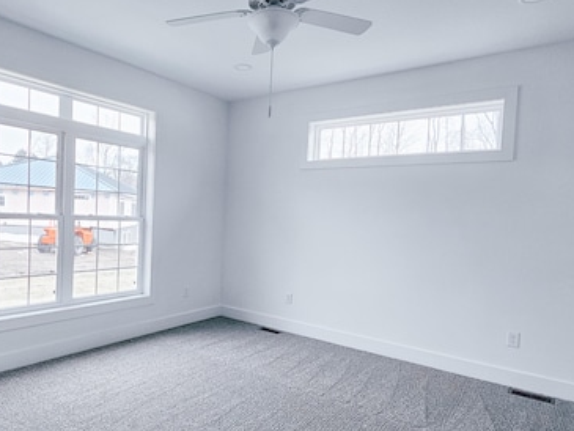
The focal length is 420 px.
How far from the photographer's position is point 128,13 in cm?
288

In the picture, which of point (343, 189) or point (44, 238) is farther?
point (343, 189)

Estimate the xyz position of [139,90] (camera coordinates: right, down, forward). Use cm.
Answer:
(-147, -122, 404)

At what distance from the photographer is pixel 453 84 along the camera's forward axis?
154 inches

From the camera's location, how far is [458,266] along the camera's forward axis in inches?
151

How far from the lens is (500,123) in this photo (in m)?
3.77

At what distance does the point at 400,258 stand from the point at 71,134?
3.18 meters

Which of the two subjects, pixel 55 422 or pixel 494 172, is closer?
pixel 55 422

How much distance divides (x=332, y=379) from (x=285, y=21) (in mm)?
2602

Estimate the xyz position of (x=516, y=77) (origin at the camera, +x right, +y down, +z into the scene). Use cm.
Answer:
(177, -108, 367)

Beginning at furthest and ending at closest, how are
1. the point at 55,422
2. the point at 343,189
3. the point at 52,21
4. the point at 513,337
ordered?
the point at 343,189 → the point at 513,337 → the point at 52,21 → the point at 55,422

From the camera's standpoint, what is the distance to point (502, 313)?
3.66m

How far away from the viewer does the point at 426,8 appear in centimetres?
293

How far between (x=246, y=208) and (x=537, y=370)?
10.2 feet

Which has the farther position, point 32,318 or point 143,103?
point 143,103

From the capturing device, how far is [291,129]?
473cm

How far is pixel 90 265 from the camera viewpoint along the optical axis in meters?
3.75

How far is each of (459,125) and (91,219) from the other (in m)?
3.40

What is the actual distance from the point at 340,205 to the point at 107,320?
2.56m

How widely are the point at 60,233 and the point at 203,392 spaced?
1.84 metres

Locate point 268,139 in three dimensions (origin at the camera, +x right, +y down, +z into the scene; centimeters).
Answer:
(-25, -86, 489)

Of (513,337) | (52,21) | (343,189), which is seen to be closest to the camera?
(52,21)

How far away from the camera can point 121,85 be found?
12.7ft
